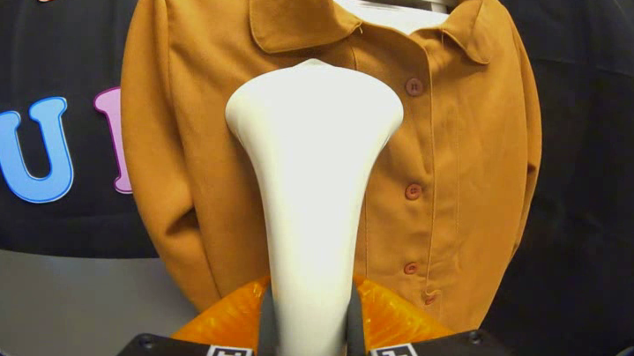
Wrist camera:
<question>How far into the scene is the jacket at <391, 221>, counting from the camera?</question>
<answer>roughly 9.0 inches</answer>
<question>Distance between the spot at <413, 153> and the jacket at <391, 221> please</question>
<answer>roughly 2.6 inches</answer>
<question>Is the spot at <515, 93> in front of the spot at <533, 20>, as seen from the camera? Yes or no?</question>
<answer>yes</answer>
